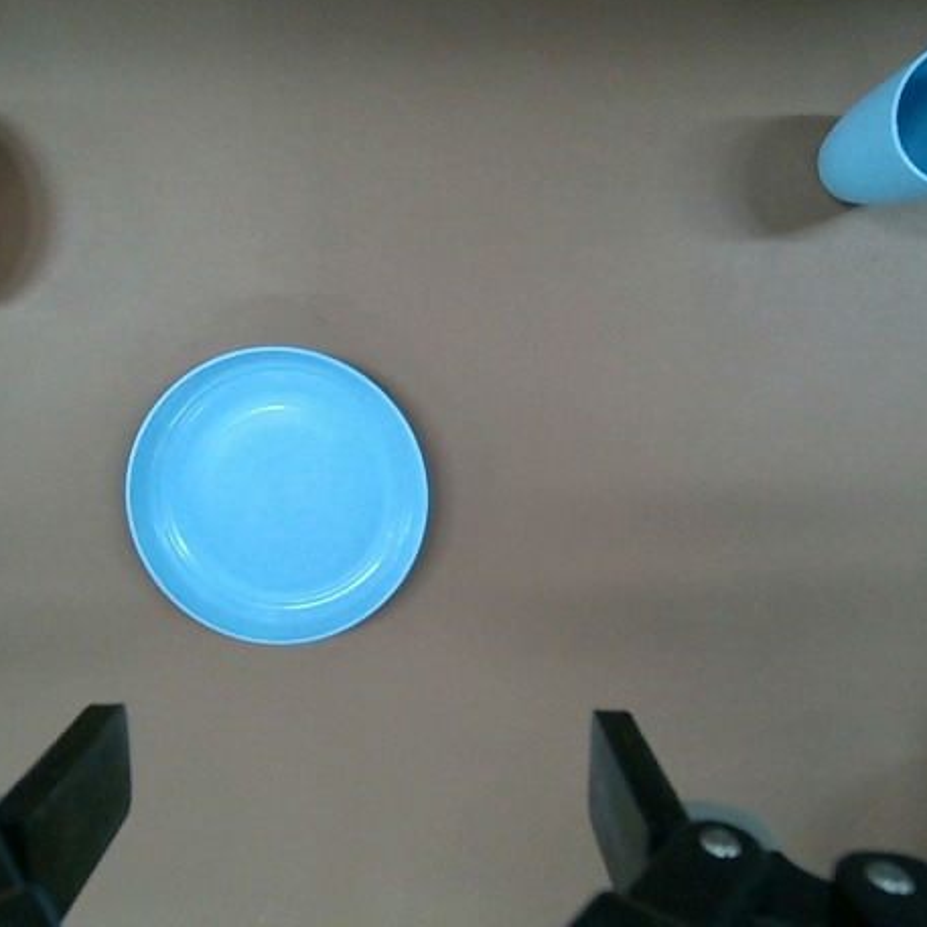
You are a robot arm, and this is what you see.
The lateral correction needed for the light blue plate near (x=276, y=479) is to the left.
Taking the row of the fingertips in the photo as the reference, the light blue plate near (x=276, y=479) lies above it.
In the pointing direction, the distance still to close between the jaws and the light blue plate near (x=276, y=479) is 38 centimetres.
